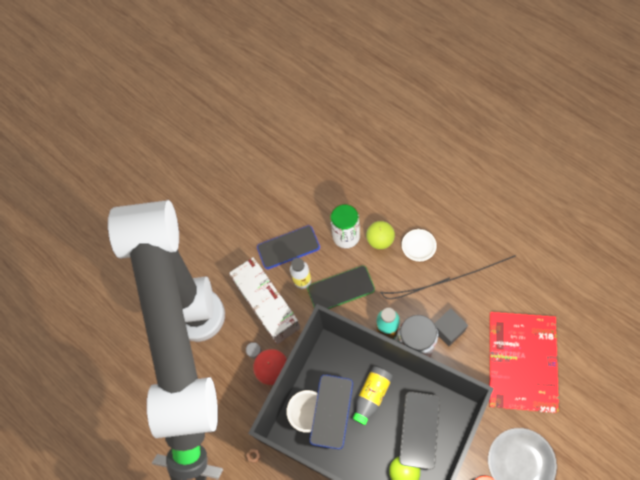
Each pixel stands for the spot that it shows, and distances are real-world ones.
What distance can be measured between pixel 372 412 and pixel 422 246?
0.422m

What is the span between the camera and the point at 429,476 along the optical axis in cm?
147.7

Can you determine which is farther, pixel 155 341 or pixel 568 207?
pixel 568 207

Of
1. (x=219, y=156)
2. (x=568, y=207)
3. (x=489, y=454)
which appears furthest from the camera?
(x=219, y=156)

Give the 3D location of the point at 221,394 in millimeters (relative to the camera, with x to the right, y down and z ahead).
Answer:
(-226, 354, 1577)

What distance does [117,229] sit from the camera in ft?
4.017

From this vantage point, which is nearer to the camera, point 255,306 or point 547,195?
point 255,306

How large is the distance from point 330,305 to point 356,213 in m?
0.228

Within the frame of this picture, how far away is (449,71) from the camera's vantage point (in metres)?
1.865

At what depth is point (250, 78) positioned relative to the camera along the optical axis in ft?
6.237

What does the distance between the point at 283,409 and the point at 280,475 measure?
14.1 cm

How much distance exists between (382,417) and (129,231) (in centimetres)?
70.0

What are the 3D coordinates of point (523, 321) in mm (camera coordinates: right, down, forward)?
(466, 187, 1576)

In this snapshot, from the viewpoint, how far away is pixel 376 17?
6.398 ft

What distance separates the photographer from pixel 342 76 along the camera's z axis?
6.177 feet

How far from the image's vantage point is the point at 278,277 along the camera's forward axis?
167.5 centimetres

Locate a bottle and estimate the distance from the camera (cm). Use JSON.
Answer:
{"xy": [372, 394], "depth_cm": 150.2}

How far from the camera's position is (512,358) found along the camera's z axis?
5.072 feet
